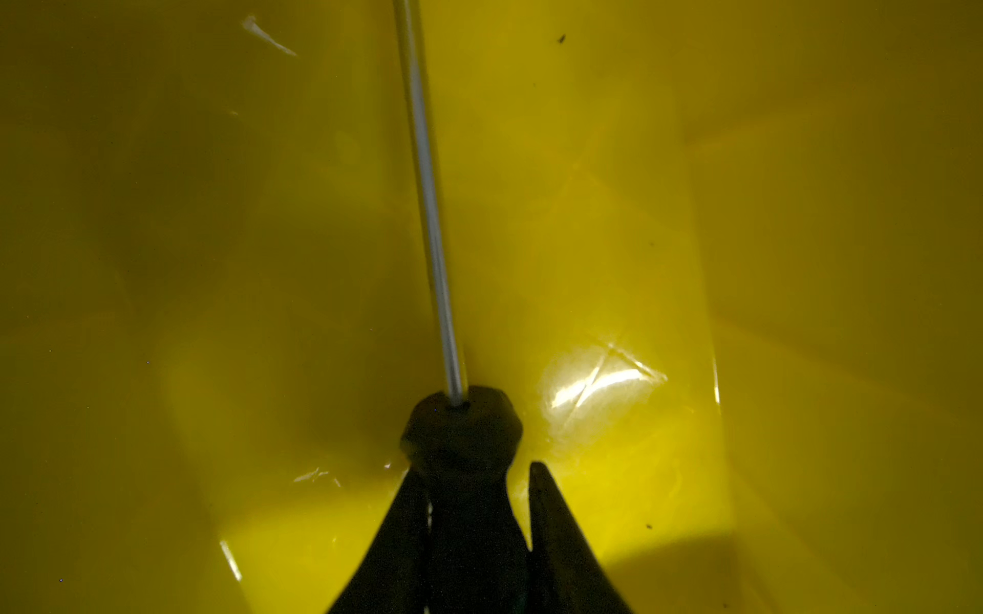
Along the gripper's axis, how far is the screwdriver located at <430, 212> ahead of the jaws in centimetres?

2.7 cm forward.

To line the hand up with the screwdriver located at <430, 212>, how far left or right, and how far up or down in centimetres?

Just 1.3 cm left and 6.5 cm up.

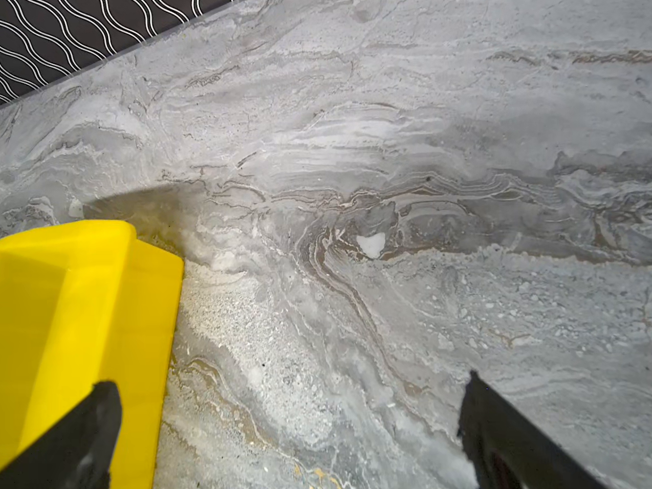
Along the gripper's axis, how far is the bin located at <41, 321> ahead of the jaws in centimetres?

20.2 cm forward.

